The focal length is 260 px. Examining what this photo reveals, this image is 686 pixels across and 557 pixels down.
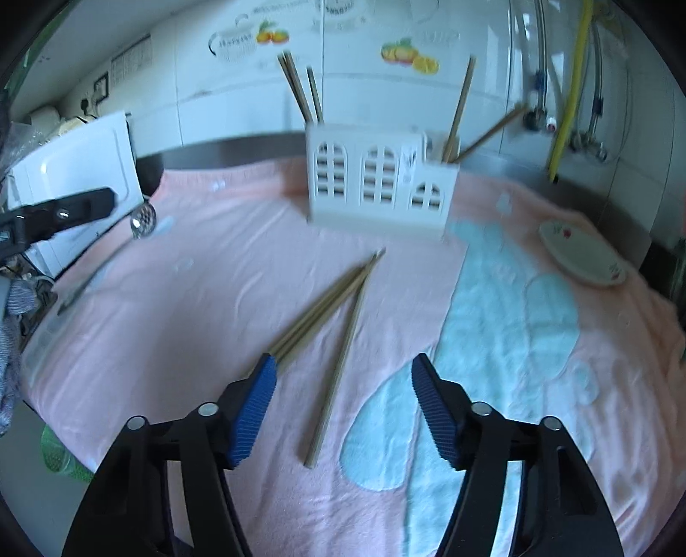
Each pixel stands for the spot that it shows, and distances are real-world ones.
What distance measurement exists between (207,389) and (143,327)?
0.368 ft

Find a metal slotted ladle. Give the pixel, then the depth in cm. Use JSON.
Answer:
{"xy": [142, 220], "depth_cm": 35.0}

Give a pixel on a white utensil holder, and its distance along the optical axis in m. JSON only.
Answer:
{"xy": [377, 188], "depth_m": 0.305}

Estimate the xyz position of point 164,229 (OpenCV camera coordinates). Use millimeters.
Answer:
(-299, -104, 362)

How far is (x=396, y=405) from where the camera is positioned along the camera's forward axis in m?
0.171

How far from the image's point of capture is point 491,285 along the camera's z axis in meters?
0.271

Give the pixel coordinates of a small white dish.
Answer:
[583,254]

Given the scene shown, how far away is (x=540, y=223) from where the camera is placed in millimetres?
375

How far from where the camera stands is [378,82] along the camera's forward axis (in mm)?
340

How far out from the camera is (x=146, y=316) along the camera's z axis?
0.732 feet

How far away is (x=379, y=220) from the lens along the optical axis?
33.4cm

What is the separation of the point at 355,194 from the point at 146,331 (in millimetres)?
289

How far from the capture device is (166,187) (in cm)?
46.6

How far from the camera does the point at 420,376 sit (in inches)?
4.02

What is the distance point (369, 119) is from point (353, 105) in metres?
0.037

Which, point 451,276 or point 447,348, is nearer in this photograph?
point 447,348

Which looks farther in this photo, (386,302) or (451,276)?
(451,276)

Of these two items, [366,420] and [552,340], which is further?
[552,340]

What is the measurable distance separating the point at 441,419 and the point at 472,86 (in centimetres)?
49.6

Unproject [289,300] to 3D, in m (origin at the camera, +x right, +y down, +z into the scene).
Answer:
(-0.050, 0.009, 0.247)

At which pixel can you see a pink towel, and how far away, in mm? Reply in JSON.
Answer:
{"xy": [206, 278], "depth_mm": 271}
